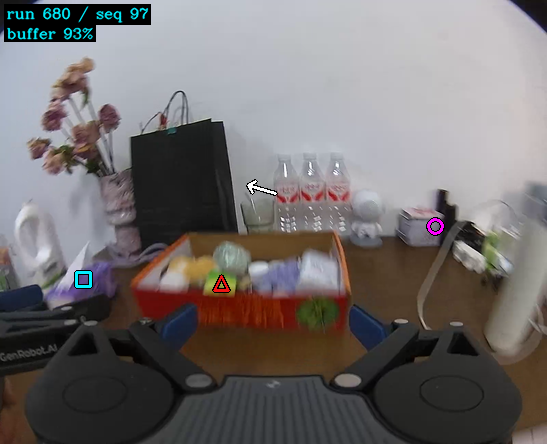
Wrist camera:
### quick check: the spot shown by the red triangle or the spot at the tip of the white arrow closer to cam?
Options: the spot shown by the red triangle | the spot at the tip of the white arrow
the spot shown by the red triangle

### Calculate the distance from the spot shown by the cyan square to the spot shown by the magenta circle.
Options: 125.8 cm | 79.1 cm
79.1 cm

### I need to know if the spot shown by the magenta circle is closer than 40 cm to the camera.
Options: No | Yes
No

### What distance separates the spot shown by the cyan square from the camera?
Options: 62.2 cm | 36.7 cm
36.7 cm

